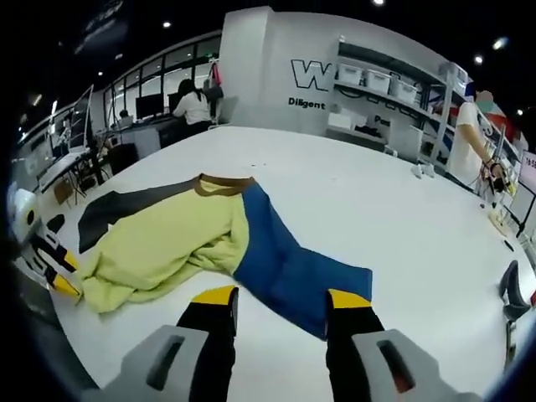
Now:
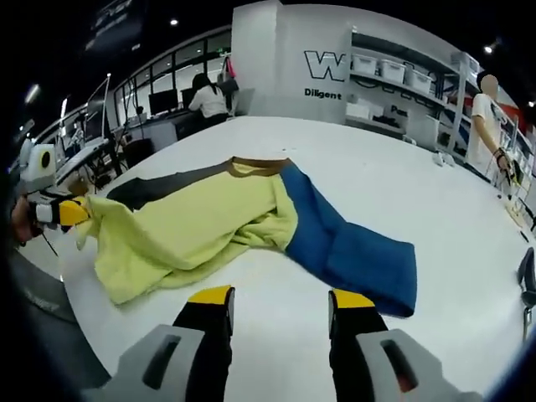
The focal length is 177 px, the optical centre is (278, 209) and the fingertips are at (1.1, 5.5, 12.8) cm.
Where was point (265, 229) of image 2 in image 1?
[216, 253]
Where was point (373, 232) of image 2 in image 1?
[326, 257]
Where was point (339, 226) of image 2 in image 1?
[291, 251]
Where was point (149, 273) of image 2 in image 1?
[117, 289]
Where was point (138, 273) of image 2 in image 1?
[109, 288]
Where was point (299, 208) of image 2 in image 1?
[253, 230]
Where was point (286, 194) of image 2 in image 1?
[244, 216]
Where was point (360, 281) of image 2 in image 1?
[305, 307]
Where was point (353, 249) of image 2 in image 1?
[303, 275]
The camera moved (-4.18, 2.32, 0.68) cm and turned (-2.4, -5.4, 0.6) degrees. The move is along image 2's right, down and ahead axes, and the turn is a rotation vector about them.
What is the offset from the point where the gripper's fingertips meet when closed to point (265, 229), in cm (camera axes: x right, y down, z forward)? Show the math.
Same point in image 1: (216, 253)
Lens distortion: too large to triangulate
Estimated depth ≈ 21.4 cm
Right of the camera = (x − centre x) × depth / focal length = (265 − 278) × 21.4 / 177 = -1.6 cm
Down from the camera = (y − centre y) × depth / focal length = (229 − 209) × 21.4 / 177 = 2.4 cm
Offset = (right, down, depth) − fingertips = (-1.6, 2.4, 21.4) − (1.1, 5.5, 12.8) = (-2.7, -3.1, 8.6) cm
Is that point where the fingertips would close? no
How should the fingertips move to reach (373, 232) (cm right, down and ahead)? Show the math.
Same point in image 1: (326, 257)
Lens distortion: too large to triangulate
Estimated depth ≈ 21.8 cm
Right of the camera ≈ 13.0 cm
Down from the camera ≈ 3.2 cm
Offset = (right, down, depth) − fingertips = (13.0, 3.2, 21.8) − (1.1, 5.5, 12.8) = (11.9, -2.3, 9.0) cm
Is that point where the fingertips would close? no
